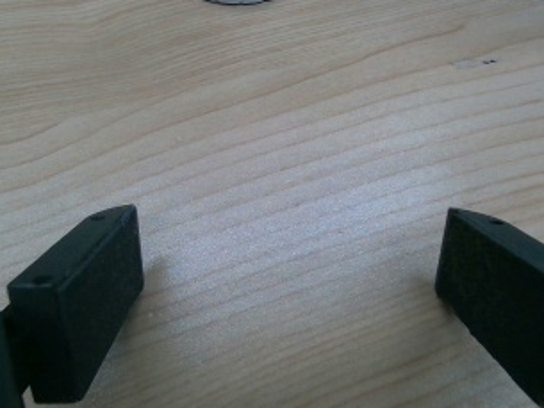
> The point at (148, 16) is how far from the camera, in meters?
Roughly 0.177 meters
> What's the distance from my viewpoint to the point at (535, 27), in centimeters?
Roughly 20.6 centimeters
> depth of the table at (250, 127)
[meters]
Roughly 0.158 meters
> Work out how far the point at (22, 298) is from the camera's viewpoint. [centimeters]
Roughly 6.9 centimeters
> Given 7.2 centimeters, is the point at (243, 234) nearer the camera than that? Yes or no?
No
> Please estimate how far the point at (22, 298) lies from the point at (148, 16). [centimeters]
Roughly 15.1 centimeters
